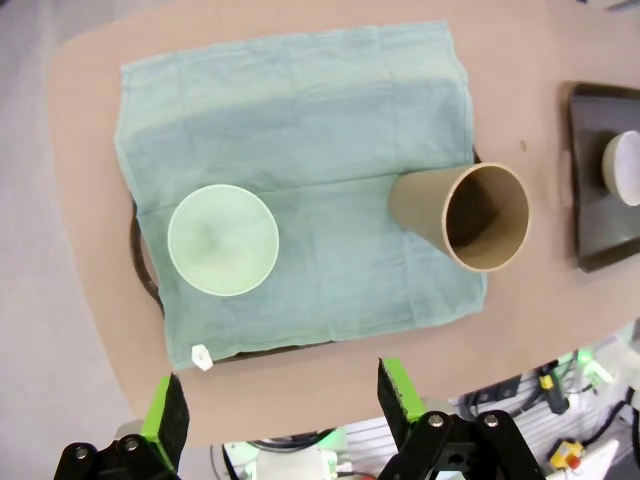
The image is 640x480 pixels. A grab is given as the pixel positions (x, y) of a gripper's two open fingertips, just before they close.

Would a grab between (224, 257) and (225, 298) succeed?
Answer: Yes

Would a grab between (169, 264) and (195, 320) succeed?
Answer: No

